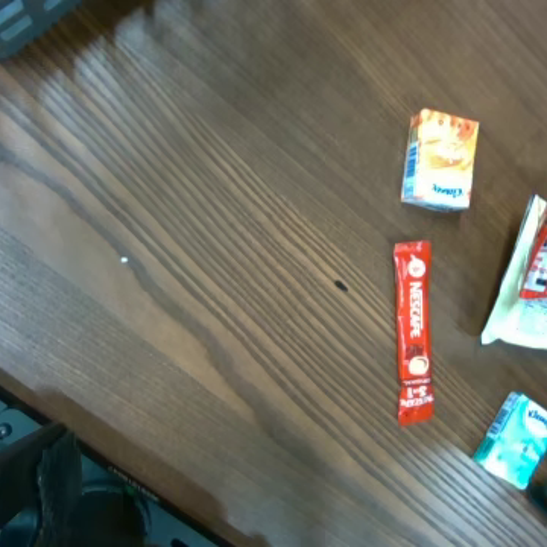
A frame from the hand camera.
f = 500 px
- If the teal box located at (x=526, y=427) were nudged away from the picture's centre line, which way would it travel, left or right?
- Right
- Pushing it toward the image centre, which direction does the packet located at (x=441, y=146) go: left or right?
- Left
